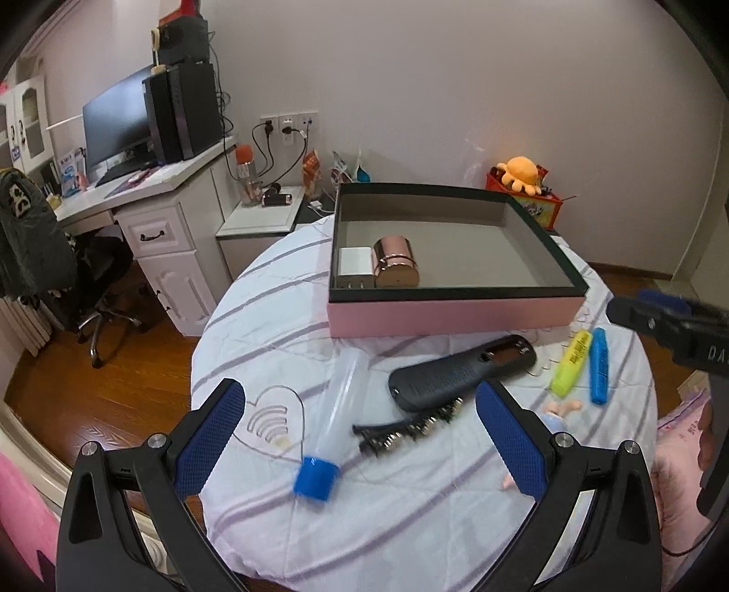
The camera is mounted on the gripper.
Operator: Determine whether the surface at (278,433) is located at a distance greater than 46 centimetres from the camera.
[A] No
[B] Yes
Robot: [A]
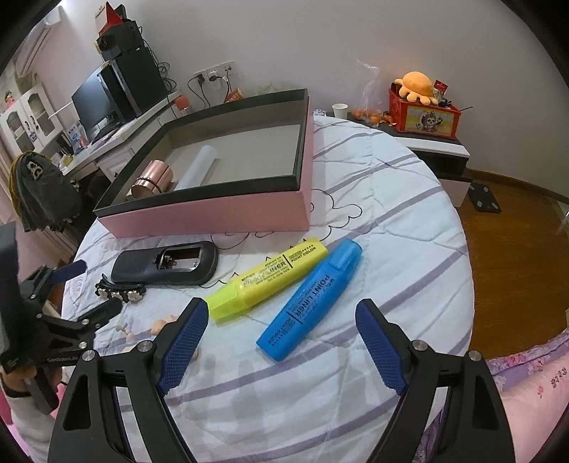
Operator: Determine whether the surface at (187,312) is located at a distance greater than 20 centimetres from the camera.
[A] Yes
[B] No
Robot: [B]
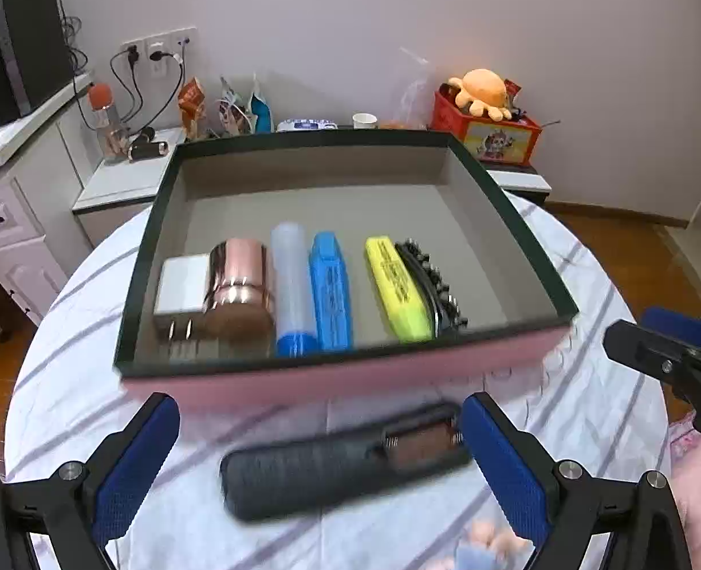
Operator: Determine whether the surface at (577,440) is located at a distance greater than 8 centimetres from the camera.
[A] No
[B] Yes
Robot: [B]
